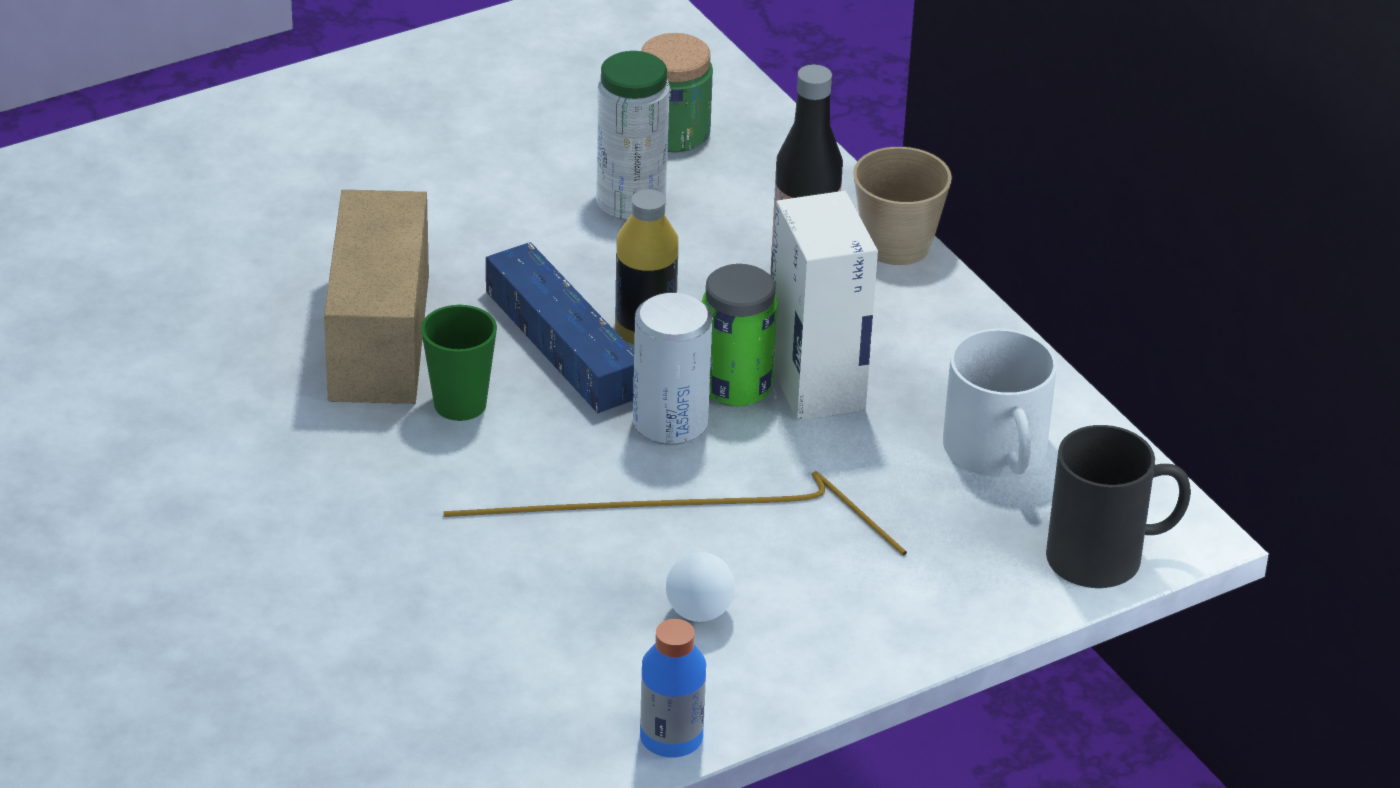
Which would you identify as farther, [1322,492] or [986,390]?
[1322,492]

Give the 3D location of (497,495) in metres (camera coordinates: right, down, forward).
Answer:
(-0.173, 0.087, 3.048)

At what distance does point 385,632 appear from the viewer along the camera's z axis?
2.911 meters

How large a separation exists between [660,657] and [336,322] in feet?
1.655

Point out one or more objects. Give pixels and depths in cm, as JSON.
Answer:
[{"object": "box", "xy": [562, 325], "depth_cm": 316.6}]

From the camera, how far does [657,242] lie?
3.149m

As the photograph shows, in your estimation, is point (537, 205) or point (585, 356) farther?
point (537, 205)

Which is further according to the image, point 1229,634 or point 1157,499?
point 1229,634

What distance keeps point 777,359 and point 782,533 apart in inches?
8.30

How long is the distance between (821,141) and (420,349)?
1.320 ft

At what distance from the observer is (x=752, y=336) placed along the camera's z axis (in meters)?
3.096

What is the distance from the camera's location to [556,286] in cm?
321.0

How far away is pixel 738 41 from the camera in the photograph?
197.27 inches

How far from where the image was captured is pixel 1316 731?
370.2 cm

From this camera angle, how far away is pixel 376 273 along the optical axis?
10.254 feet

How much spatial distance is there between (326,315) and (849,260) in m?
0.453

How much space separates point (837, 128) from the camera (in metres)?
4.852

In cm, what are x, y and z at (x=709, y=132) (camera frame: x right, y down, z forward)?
(0.9, -25.3, 346.0)
